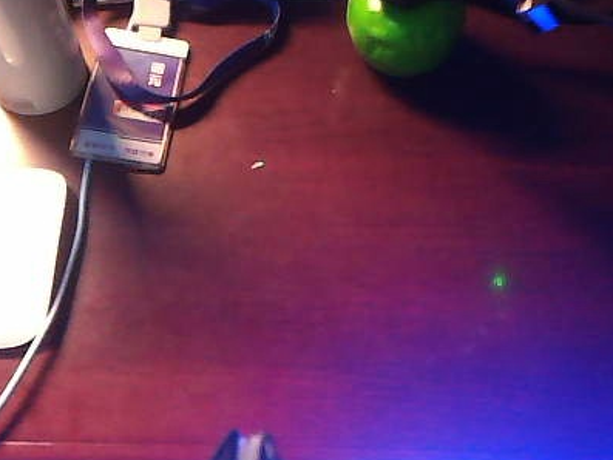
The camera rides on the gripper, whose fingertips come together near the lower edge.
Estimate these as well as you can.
How much further along its pointing direction must the tool tip go to reach the level of the lanyard at column 125, row 93? Report lengths in centimetres. Answer in a sentence.
The lanyard at column 125, row 93 is 37.6 cm ahead.
Estimate the left/right move needed to align the gripper with the lanyard at column 125, row 93. Report lengths in centimetres. Tell me briefly.
Should be 12.4 cm to the left.
You're trying to reach the apple at column 403, row 37. Move left or right? Tell me briefly.
Hmm, right.
how far do I still have to push forward to be even with the apple at column 403, row 37
Report lengths in centimetres. Tell me briefly.
38.2 cm in the pointing direction.
